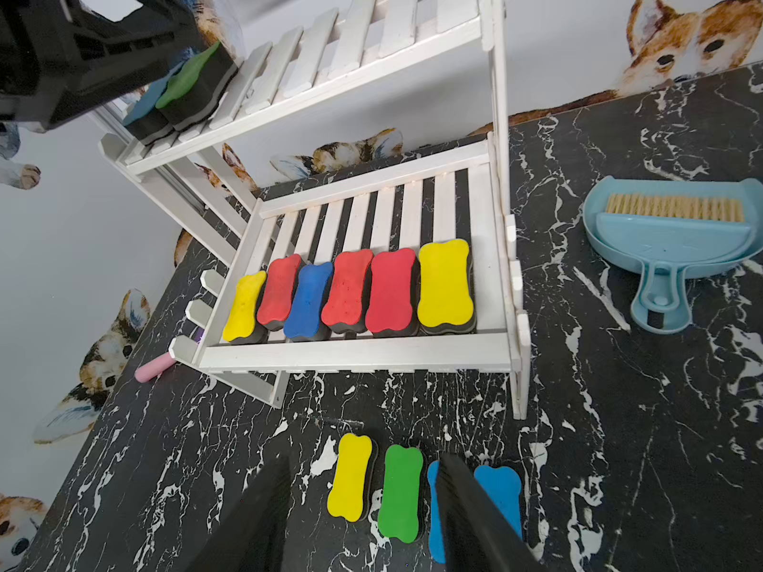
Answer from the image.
Q1. how far ahead along the gripper direction is the yellow eraser located at <347, 495>
Use cm.
A1. Approx. 13.5 centimetres.

Q2. How far left/right, up/down and in/out from the fingertips is the green eraser located at <398, 517>? Use cm.
A2. I'd say 3.0 centimetres right, 21.2 centimetres down and 11.0 centimetres forward.

Q3. Does the yellow eraser located at <347, 495> appear on the left or right relative to the tool tip?
A3. Going by the photo, left.

Q4. tcp to the blue eraser located at <303, 328> along the approach axis, how far
Use cm.
A4. About 16.3 centimetres along the axis.

Q5. The light-blue dustpan — depth? Use cm.
A5. Close to 30.8 centimetres.

Q6. Does the ray from the fingers go within 4.6 centimetres of the blue eraser located at <303, 328>?
A6. no

